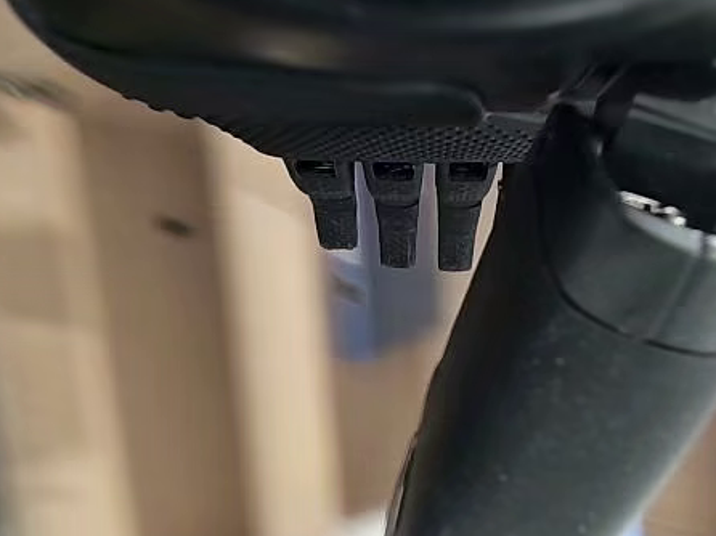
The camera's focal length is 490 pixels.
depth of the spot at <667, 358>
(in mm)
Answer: 56
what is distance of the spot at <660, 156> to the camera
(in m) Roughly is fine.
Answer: 0.05
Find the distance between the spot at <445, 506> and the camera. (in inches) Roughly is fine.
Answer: 3
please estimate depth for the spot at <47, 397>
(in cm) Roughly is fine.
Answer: 65
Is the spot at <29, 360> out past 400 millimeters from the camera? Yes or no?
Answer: Yes
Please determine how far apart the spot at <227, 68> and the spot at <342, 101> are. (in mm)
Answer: 14
